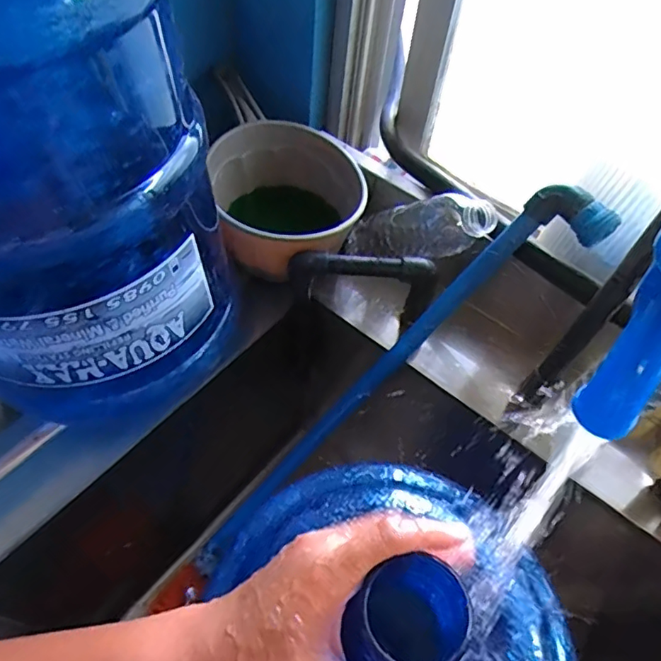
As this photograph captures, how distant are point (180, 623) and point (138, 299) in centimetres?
21.6

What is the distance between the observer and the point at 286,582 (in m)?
0.267

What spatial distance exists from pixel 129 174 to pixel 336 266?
244mm

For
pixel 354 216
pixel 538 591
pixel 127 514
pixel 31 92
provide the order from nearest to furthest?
pixel 31 92
pixel 538 591
pixel 354 216
pixel 127 514

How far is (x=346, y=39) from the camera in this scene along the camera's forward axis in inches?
22.68

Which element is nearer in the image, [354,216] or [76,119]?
[76,119]

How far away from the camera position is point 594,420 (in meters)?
0.182

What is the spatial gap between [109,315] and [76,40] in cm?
18.3

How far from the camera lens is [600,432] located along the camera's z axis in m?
0.182

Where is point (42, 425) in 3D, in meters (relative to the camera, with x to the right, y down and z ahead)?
(-0.269, 0.089, 0.503)

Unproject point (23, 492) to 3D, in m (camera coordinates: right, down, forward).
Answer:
(-0.280, 0.147, 0.491)

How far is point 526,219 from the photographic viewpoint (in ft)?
1.538

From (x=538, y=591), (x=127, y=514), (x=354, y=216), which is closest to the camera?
(x=538, y=591)

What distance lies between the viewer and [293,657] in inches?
9.94

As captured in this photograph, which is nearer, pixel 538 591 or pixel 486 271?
pixel 538 591

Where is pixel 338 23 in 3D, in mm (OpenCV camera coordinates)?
(9, -325, 569)

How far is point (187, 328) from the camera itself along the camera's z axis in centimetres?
45.5

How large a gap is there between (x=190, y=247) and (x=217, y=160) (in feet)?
0.718

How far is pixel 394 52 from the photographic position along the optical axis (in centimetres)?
66.0

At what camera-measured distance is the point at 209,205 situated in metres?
0.462

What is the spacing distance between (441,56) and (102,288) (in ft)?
1.518

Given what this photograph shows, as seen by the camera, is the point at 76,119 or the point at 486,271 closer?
the point at 76,119

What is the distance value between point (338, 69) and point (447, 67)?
127mm
